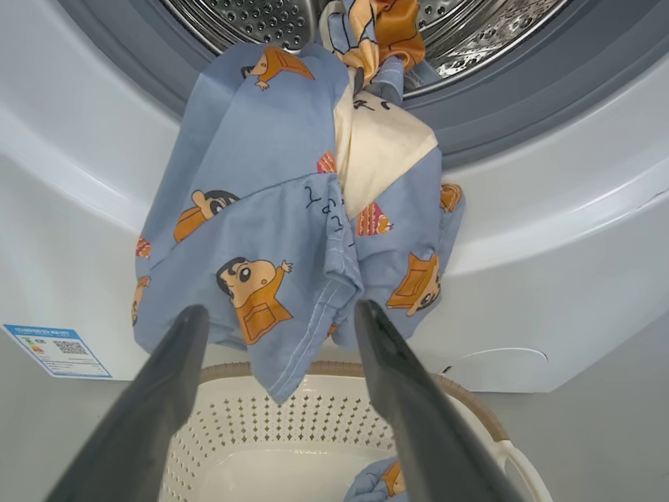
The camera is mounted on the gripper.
Compute the depth of the surface at (196, 227) in camera coordinates.
185 millimetres

What's the depth to the grey gasket at (487, 111)?
200 millimetres

Would the surface at (263, 55) be more than 410 millimetres from the camera in this shot? (yes/no)
no

Is it the surface at (114, 270) or the surface at (241, 433) that's farther from the camera?
the surface at (241, 433)

What's the distance from my viewpoint to the surface at (292, 81)?
186 millimetres

What's the spatial distance between the surface at (484, 116) and the grey gasket at (487, 111)?
4 millimetres

